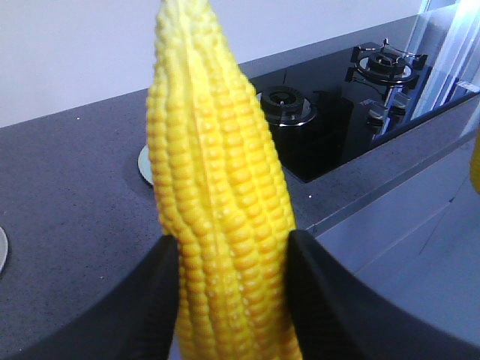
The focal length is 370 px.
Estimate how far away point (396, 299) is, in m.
1.387
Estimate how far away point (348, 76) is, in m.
1.055
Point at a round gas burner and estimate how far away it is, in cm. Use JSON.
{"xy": [286, 106], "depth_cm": 86.1}
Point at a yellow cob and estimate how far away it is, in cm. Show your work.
Pixel: (222, 194)
Endpoints: (155, 191), (281, 171)
Span in the image = sqrt((281 - 155)^2 + (191 - 171)^2) = 128 px
True span: about 4.1 cm
Distance = focal length * true span / span in the image = 370 * 4.1 / 128 = 11.9 cm
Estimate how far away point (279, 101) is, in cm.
89.2
